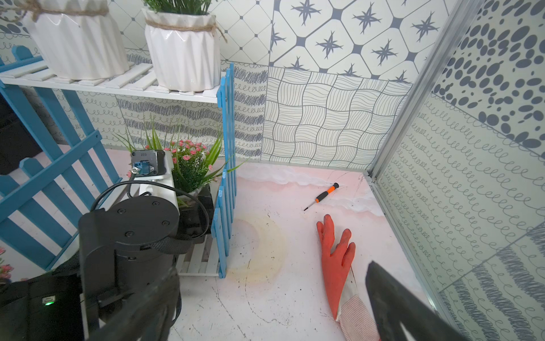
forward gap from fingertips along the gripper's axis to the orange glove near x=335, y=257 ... 202 mm.
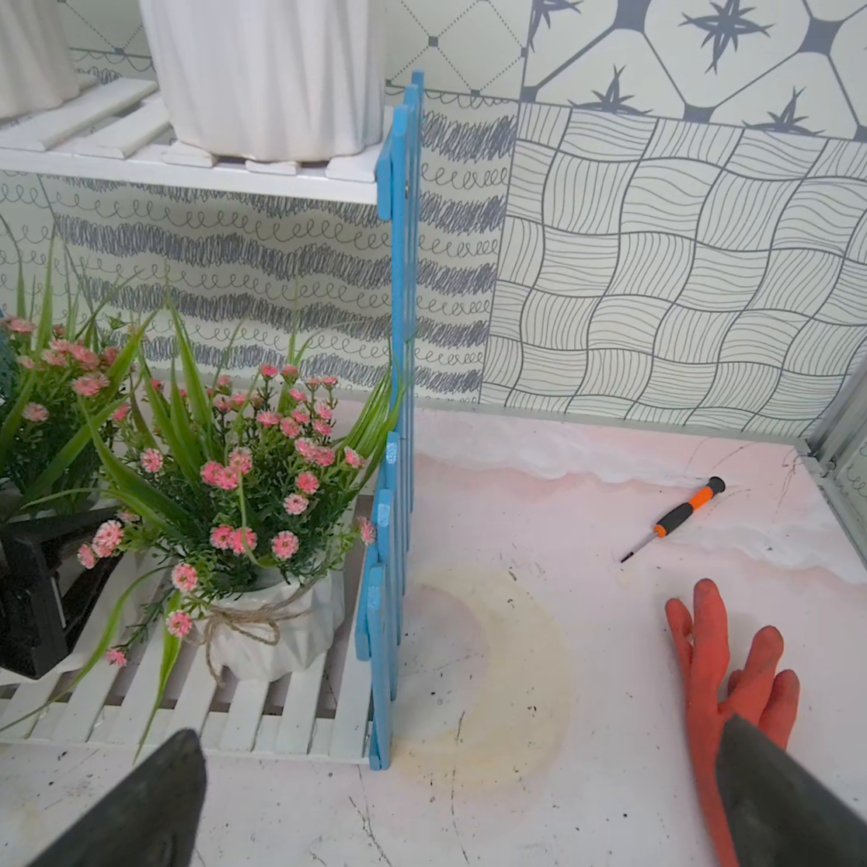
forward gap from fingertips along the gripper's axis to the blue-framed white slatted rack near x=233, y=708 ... 152 mm.
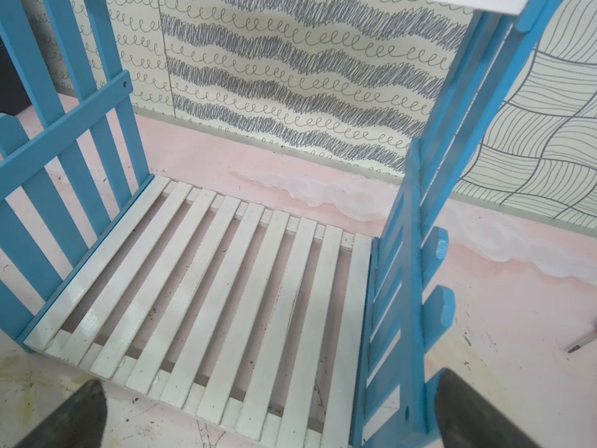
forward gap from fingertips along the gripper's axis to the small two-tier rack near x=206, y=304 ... 176 mm.
